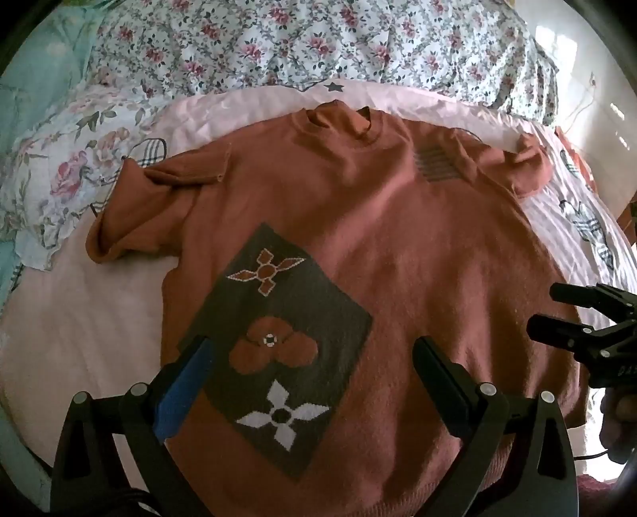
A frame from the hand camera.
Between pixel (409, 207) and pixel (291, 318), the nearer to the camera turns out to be pixel (291, 318).
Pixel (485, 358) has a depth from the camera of 18.7 centimetres.
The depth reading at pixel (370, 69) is 41.3 centimetres.
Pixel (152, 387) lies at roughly 6.3 centimetres from the camera.
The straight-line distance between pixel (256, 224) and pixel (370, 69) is 46.3 centimetres.
